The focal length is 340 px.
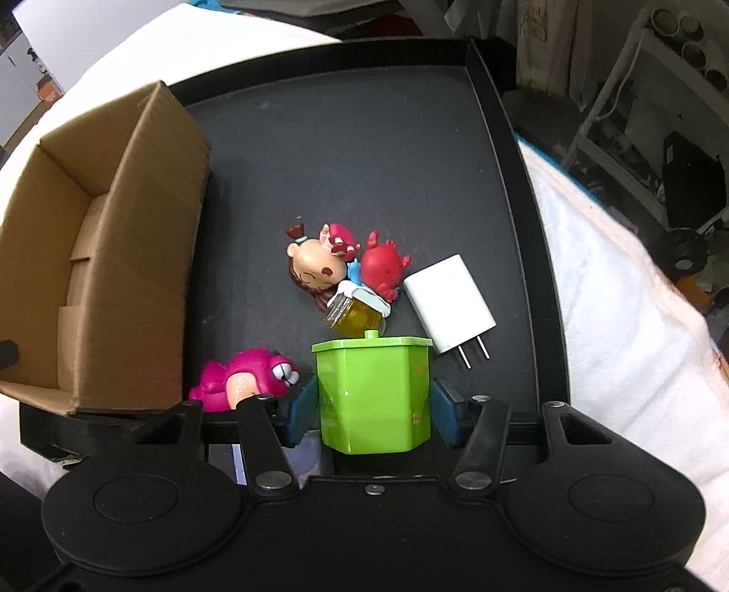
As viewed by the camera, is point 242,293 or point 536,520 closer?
point 536,520

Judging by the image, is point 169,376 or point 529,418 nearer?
point 529,418

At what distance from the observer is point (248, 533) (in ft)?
0.137

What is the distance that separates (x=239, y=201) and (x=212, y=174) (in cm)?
4.4

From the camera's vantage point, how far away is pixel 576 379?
175mm

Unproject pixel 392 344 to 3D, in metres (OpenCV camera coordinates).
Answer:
(0.006, 0.016, 0.121)

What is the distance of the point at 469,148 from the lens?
22.8cm

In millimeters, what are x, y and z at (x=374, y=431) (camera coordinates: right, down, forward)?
(0, 48, 118)

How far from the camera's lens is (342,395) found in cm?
12.0

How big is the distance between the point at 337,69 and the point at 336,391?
277 millimetres

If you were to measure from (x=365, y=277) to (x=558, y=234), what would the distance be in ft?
0.432

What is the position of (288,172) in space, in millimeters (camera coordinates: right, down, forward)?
(-63, -93, 230)

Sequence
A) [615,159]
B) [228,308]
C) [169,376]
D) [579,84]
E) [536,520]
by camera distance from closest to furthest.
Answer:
[536,520]
[169,376]
[228,308]
[579,84]
[615,159]

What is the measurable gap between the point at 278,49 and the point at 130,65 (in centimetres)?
32.2

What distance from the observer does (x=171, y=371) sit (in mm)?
174

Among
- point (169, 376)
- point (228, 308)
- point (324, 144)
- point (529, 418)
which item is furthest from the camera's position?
point (324, 144)

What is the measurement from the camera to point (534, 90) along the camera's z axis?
45.8cm

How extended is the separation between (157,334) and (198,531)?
0.160 meters

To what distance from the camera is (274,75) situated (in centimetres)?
25.3

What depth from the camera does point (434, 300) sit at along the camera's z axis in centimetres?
18.0

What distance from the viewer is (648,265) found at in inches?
7.20

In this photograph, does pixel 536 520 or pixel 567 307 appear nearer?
pixel 536 520

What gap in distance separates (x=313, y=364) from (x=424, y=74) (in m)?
0.258
